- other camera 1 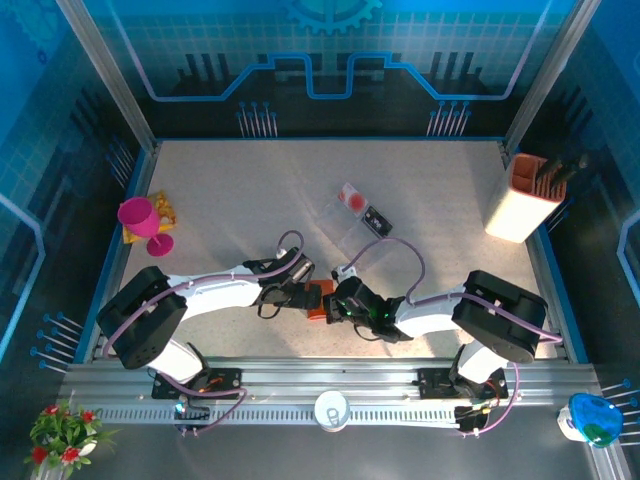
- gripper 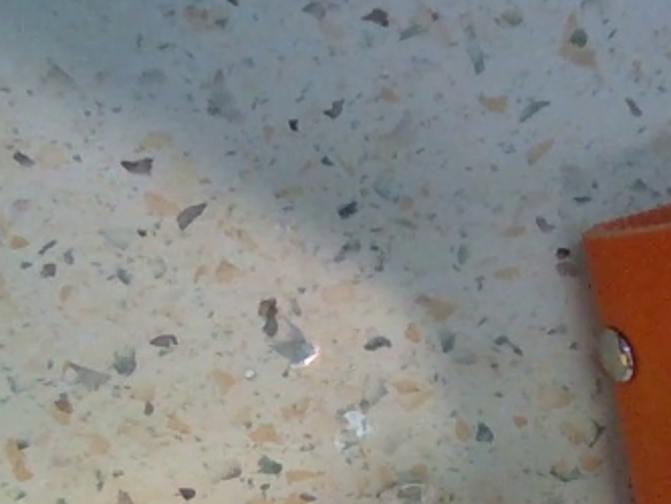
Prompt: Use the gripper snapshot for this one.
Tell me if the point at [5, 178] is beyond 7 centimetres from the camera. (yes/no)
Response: Yes

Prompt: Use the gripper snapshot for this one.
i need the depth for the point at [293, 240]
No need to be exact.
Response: 9 centimetres, roughly.

